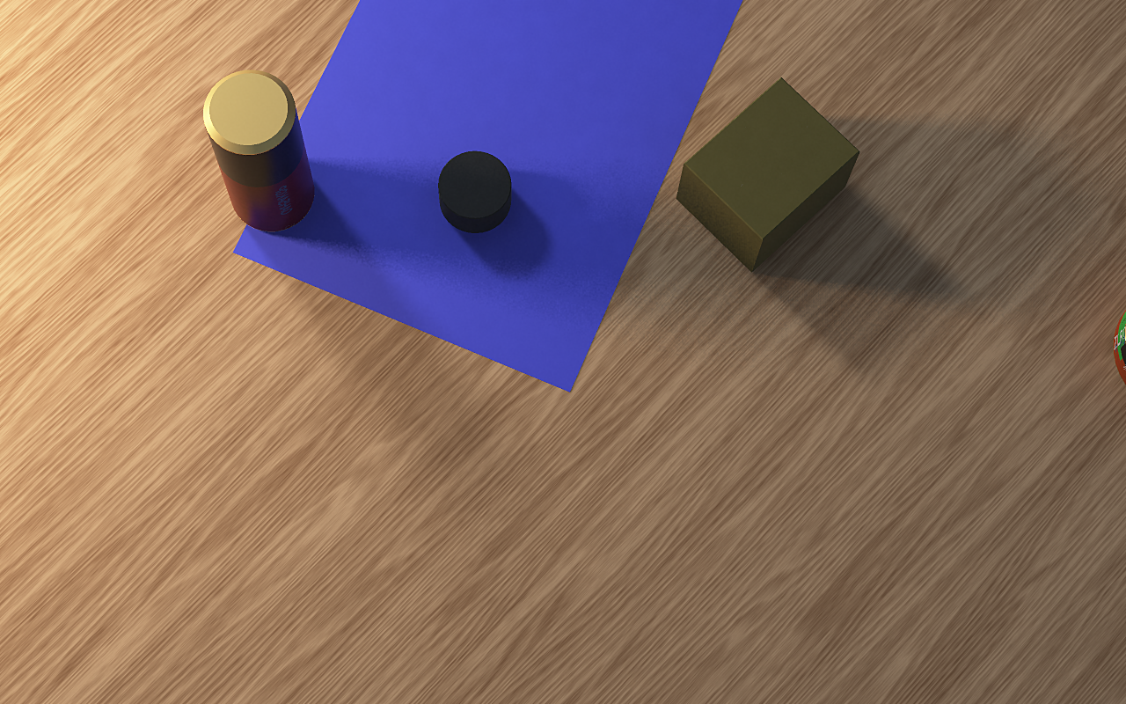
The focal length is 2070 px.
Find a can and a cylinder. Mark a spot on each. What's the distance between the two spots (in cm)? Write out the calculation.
Can: at (259, 150), depth ~ 118.7 cm
Cylinder: at (475, 192), depth ~ 129.6 cm
Difference across the image ~ 12.0 cm
Depth difference = 129.6 - 118.7 = 10.9 cm
Straight-line distance = sqrt(difference across the image**2 + depth difference**2) = sqrt(12.0**2 + 10.9**2) = 16.2 cm
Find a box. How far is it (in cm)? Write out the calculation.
Pixel: (766, 174)
Opposite edges: (706, 228), (825, 119)
Size in the image = sqrt((825 - 706)**2 + (228 - 119)**2) = 161 px
True size ~ 10.0 cm
Depth = focal length * true size / size in the image = 2070 * 10.0 / 161 = 128.6 cm
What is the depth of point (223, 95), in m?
1.194
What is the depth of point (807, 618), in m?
1.249
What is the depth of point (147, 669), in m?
1.229
